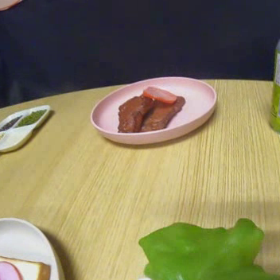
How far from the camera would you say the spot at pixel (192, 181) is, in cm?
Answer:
about 28.4 centimetres
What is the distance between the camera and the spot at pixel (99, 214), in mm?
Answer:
about 282 millimetres
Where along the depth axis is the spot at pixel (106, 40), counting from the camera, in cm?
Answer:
about 63.9 centimetres
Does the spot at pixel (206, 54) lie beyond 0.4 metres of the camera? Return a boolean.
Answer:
true
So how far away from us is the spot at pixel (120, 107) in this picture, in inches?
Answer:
about 18.1 inches
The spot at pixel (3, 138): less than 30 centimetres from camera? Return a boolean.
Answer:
false
